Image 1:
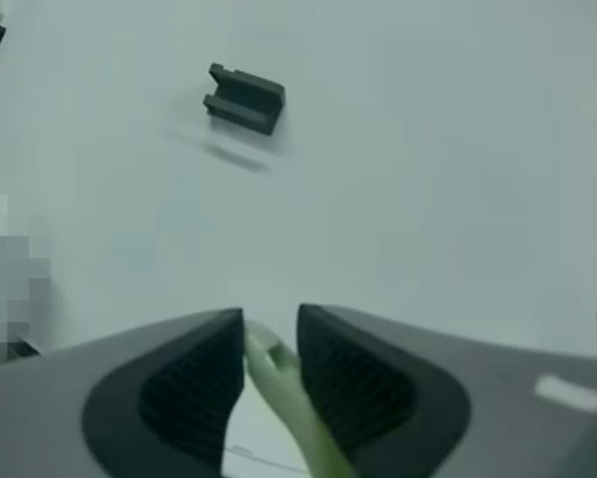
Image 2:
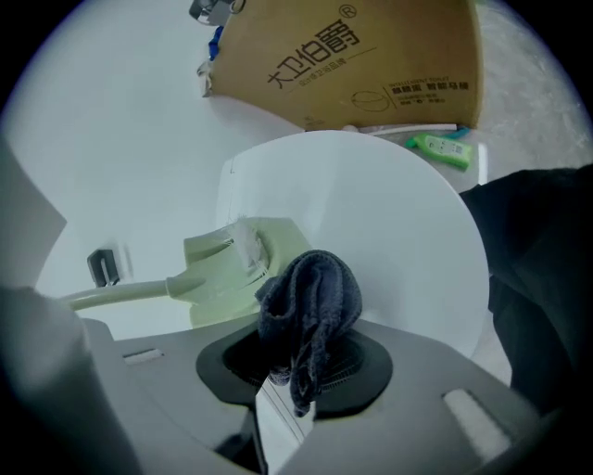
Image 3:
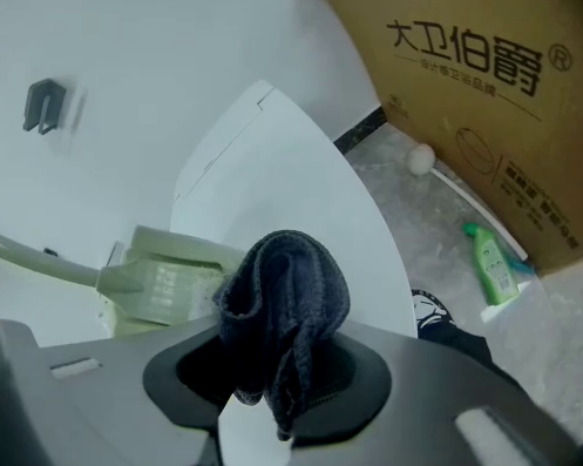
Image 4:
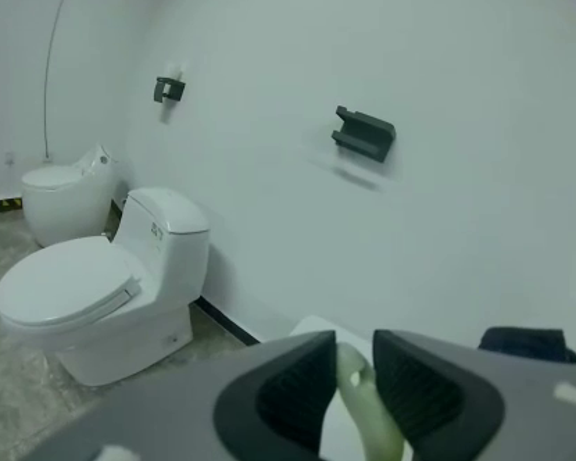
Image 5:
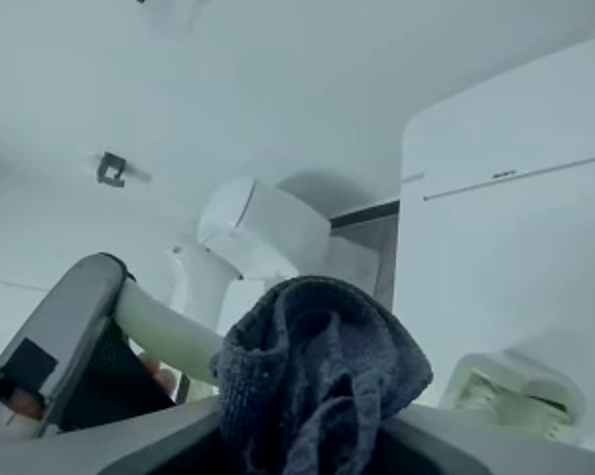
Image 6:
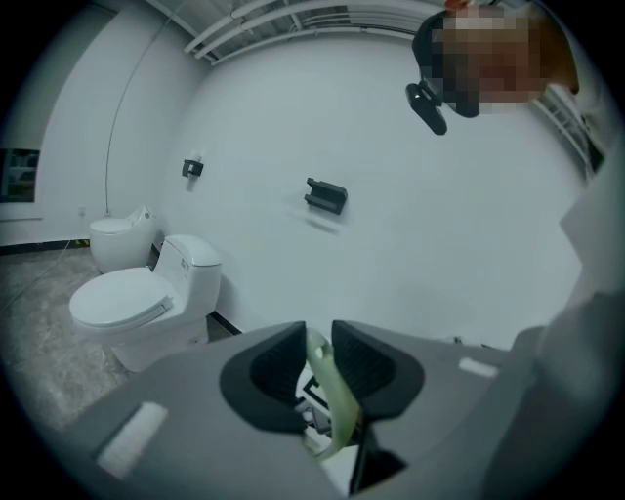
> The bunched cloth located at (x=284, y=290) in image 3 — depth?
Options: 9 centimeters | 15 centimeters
9 centimeters
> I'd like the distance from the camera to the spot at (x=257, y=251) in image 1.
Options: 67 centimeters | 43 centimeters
67 centimeters
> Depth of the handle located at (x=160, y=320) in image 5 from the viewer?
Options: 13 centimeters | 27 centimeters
13 centimeters
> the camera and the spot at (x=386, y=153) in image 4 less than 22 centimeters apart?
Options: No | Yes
No
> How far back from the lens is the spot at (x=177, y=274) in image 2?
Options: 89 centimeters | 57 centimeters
57 centimeters
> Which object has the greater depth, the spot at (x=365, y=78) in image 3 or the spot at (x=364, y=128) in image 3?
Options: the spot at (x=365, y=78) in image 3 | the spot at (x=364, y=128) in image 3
the spot at (x=364, y=128) in image 3
